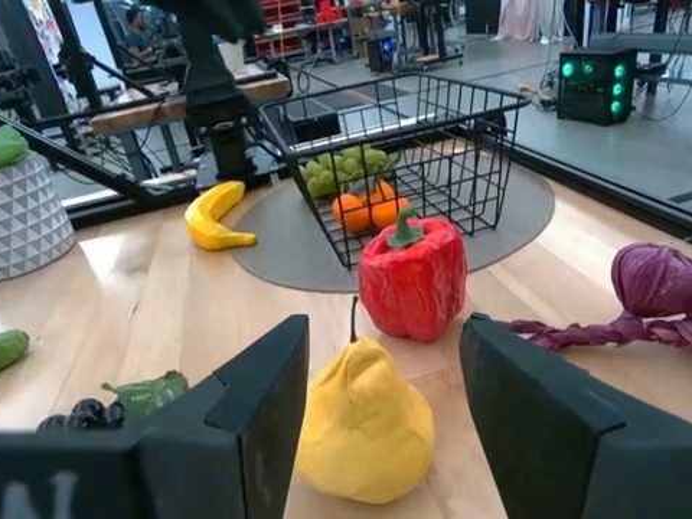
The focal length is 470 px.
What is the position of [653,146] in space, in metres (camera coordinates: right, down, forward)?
(2.079, -0.764, 3.104)

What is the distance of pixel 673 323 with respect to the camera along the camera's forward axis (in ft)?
0.91

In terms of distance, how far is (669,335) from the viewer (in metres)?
0.28

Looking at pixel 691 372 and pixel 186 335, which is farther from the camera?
pixel 186 335

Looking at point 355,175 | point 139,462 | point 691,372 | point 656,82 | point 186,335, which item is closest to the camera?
point 139,462

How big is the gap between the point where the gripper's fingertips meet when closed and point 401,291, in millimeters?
202

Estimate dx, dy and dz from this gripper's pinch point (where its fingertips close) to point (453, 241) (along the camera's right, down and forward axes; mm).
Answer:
(61, -31, 204)

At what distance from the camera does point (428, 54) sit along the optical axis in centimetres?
565.9

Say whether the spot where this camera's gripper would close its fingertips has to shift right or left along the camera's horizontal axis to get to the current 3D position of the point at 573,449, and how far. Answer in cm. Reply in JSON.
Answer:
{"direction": "right", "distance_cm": 2.1}

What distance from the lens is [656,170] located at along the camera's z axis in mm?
2747

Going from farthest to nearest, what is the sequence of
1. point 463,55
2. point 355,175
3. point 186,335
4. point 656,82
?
point 463,55 → point 656,82 → point 355,175 → point 186,335

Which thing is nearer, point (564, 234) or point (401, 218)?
point (401, 218)

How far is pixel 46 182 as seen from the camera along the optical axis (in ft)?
1.99

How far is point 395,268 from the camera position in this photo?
303 mm

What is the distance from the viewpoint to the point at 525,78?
4.67m

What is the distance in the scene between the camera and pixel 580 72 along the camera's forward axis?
364.4 centimetres

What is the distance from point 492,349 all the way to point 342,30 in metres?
6.02

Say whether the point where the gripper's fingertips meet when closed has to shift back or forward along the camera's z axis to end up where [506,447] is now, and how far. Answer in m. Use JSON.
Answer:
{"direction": "back", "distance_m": 0.026}

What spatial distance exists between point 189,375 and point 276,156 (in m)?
0.47

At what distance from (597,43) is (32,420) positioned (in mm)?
4529

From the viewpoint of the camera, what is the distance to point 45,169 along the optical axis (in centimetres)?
61.1

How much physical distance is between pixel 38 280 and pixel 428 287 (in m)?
0.51

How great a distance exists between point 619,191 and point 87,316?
0.56 metres

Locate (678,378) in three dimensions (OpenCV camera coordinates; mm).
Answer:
(197, 71, 272)

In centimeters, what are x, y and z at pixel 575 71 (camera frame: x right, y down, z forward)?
(183.3, -150.0, 367.1)

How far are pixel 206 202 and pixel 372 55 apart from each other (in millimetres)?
5445
